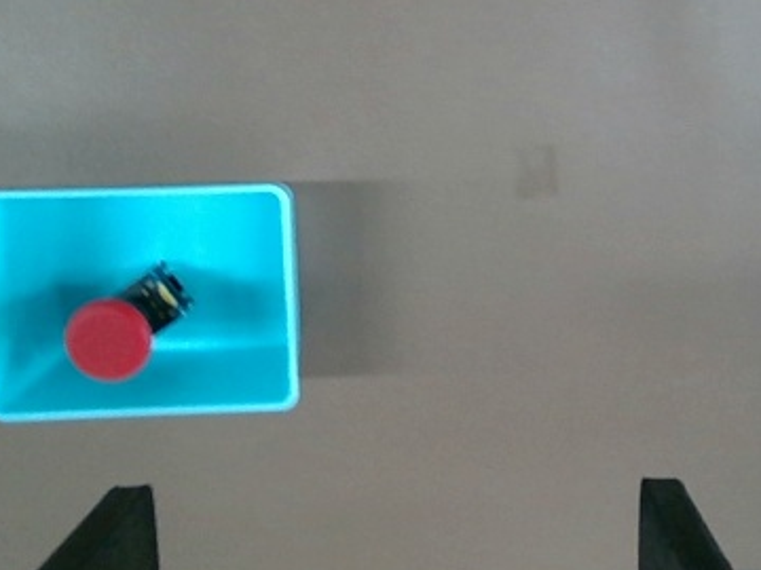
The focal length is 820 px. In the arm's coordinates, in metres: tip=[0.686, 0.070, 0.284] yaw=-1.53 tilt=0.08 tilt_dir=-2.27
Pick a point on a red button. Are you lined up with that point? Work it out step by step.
Red button: at (110, 334)
Where the gripper would land: (403, 230)
Error right in the image ≈ -0.133 m
Error up in the image ≈ -0.029 m
Image right, in the arm's axes = (cos(yaw), sin(yaw)) = (cos(-1.53), sin(-1.53)) = (0.041, -0.999)
Image up, in the arm's axes = (-sin(yaw), cos(yaw)) = (0.999, 0.041)
Move = error right × image right + error up × image up = -0.133 × (0.041, -0.999) + (-0.029) × (0.999, 0.041) = (-0.034, 0.132) m
New position = tip + move = (0.686, 0.070) + (-0.034, 0.132) = (0.652, 0.202) m
Length of the move = √((-0.034)² + 0.132²) = 0.136 m
Lined up (within 0.02 m)? 0.136 ≥ 0.02, so no
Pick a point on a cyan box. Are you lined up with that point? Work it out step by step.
Cyan box: at (250, 288)
Where the gripper would land: (403, 230)
Error right in the image ≈ -0.085 m
Error up in the image ≈ -0.030 m
Image right, in the arm's axes = (cos(yaw), sin(yaw)) = (cos(-1.53), sin(-1.53)) = (0.041, -0.999)
Image up, in the arm's axes = (-sin(yaw), cos(yaw)) = (0.999, 0.041)
Move = error right × image right + error up × image up = -0.085 × (0.041, -0.999) + (-0.030) × (0.999, 0.041) = (-0.033, 0.084) m
New position = tip + move = (0.686, 0.070) + (-0.033, 0.084) = (0.653, 0.154) m
Length of the move = √((-0.033)² + 0.084²) = 0.090 m
Lined up (within 0.02 m)? 0.090 ≥ 0.02, so no
